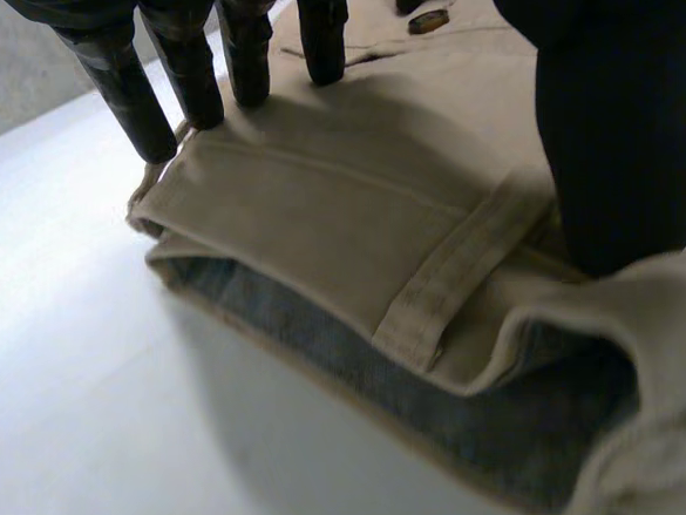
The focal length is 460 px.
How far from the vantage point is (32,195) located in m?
0.305

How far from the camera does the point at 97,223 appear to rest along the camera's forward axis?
0.240m

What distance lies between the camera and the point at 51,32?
531 mm

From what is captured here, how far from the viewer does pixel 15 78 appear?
0.528 meters

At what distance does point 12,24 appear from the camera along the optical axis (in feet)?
1.670

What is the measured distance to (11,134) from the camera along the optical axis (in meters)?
0.506

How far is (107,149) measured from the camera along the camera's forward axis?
33.1cm

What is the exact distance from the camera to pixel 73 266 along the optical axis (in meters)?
0.212

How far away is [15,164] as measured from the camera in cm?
38.6
